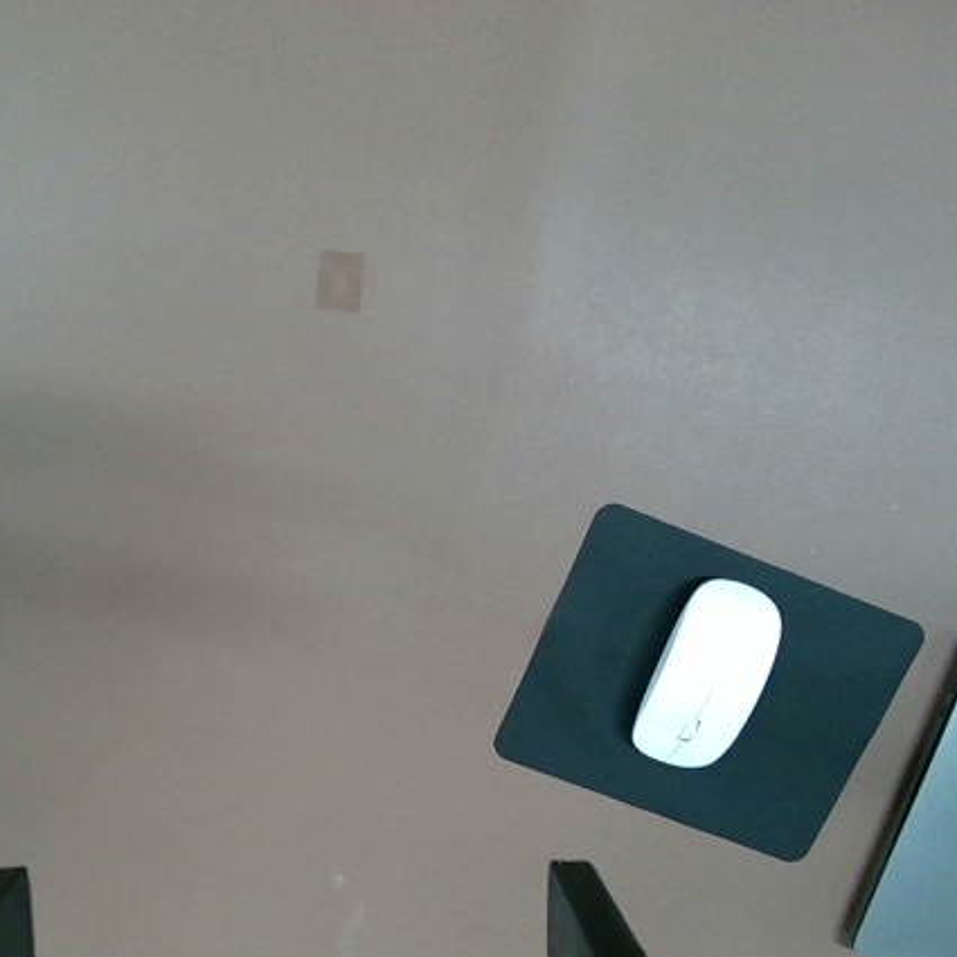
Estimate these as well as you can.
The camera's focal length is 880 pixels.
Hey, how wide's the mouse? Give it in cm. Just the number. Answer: 6.0
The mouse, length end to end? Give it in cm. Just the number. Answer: 10.9
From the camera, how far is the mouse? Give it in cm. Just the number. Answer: 47.5
